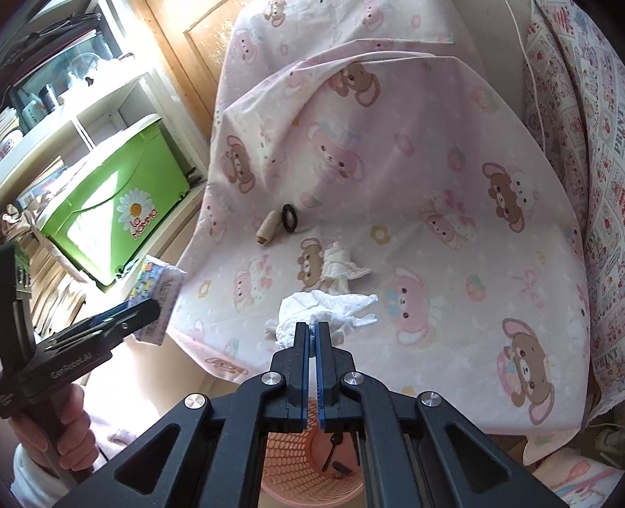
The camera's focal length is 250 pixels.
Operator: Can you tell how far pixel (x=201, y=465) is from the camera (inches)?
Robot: About 1.8 inches from the camera.
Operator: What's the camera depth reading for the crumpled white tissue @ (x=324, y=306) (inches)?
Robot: Close to 5.7 inches.
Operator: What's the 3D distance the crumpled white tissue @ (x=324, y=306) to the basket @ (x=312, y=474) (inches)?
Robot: I get 20.8 inches.
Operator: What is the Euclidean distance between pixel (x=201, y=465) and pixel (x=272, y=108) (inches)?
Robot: Around 12.4 inches.
